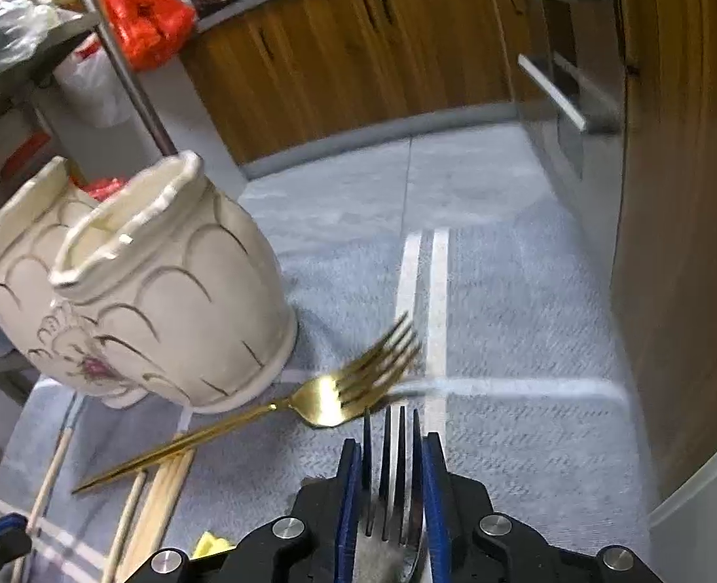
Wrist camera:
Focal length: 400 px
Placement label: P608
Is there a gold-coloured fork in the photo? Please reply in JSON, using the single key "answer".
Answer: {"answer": "yes"}
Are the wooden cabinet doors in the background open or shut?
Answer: Shut
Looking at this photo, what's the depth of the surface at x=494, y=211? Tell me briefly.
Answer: 105.1 centimeters, roughly.
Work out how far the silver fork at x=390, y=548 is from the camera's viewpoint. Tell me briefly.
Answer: Somewhere near 11.0 centimeters.
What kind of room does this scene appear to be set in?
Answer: A kitchen
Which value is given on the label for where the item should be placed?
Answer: P608
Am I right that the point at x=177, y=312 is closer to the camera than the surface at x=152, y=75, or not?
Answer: yes
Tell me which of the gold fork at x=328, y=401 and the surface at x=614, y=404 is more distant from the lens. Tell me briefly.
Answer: The more distant is the gold fork at x=328, y=401.
